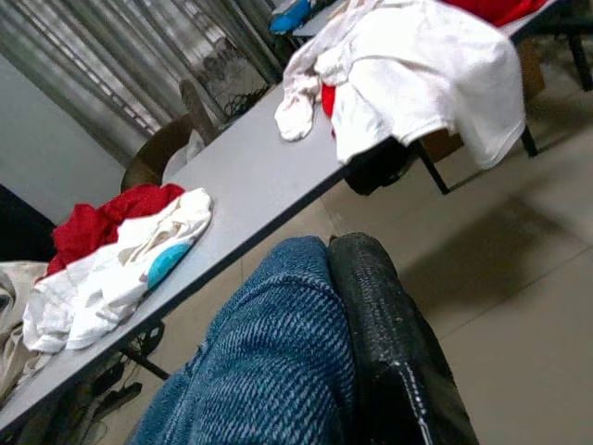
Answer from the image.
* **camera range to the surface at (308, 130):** 0.61 meters
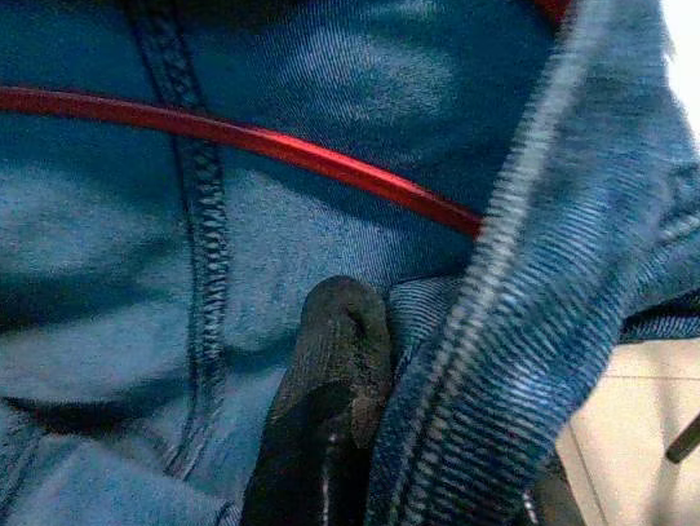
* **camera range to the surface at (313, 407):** 0.06 meters
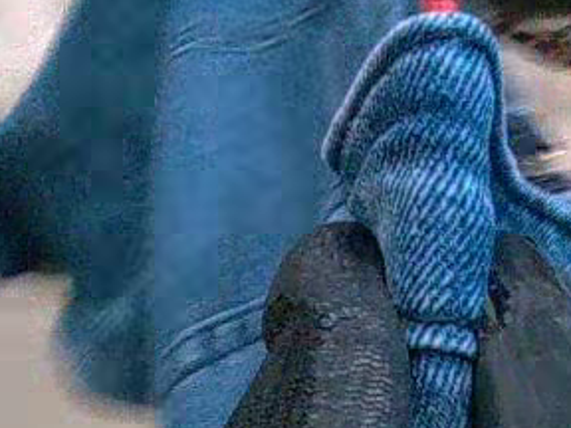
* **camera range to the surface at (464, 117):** 0.08 meters
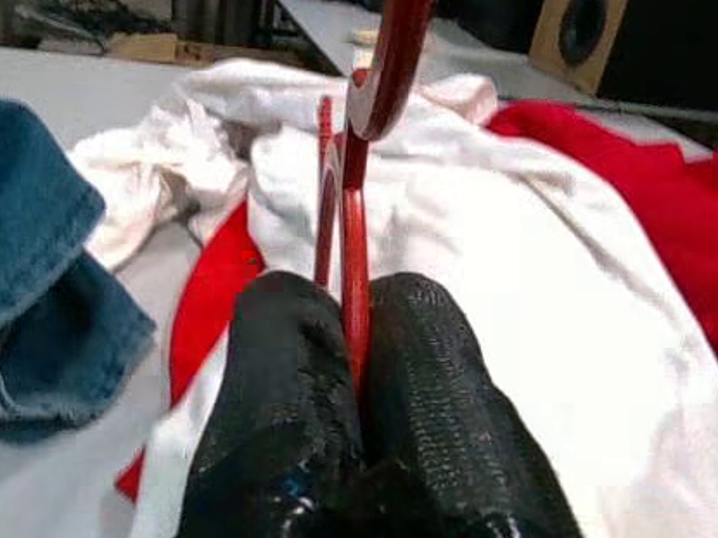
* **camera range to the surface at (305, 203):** 0.33 meters
